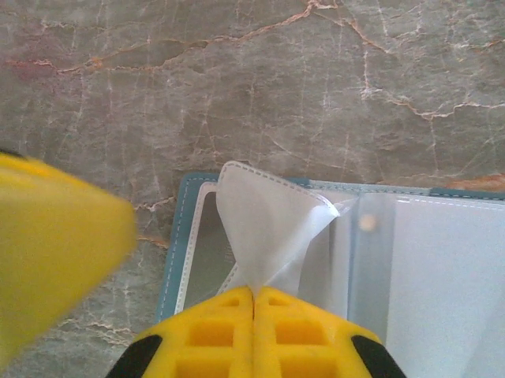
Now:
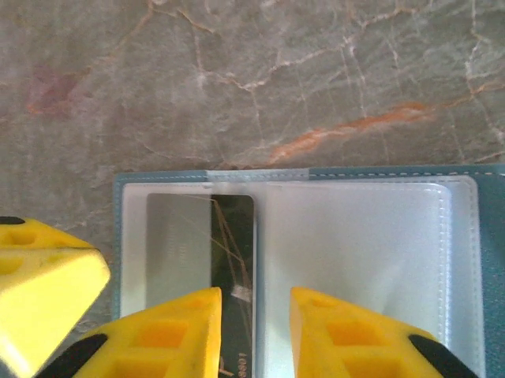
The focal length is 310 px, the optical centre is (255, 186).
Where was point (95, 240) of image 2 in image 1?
[164, 232]
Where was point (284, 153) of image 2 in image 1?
[462, 188]
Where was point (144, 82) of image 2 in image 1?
[285, 76]
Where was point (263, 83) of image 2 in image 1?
[445, 116]
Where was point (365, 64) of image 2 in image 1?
out of view
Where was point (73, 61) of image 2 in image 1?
[183, 29]
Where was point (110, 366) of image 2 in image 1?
on the gripper
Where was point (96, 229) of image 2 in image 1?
[172, 219]
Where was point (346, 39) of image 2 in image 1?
out of view
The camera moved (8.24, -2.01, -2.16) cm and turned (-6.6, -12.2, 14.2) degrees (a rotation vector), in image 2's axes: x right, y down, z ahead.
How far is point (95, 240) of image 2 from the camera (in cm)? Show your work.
Same point in image 1: (164, 232)
Lens distortion: small
Corrected for the turn = (164, 232) rotated by (6.6, 12.2, -14.2) degrees = (242, 207)
Disparity in x = 242 − 95 = 147 px
Pixels from centre = 242 − 255 = -13 px
Depth = (focal length × move right − pixels from centre × move ahead) ÷ disparity = (310 × 8.24 − (-13) × (-2.16)) ÷ 147 = (2554.4 − 28.08) ÷ 147 = 2526.32 ÷ 147 = 17.2 cm
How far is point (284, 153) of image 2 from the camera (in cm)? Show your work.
Same point in image 1: (462, 188)
Lens distortion: small
Corrected for the turn = (462, 188) rotated by (6.6, 12.2, -14.2) degrees = (567, 78)
Disparity in x = 567 − 284 = 283 px
Pixels from centre = 567 − 255 = 312 px
Depth = (focal length × move right − pixels from centre × move ahead) ÷ disparity = (310 × 8.24 − 312 × (-2.16)) ÷ 283 = (2554.4 − (-673.92)) ÷ 283 = 3228.32 ÷ 283 = 11.4 cm
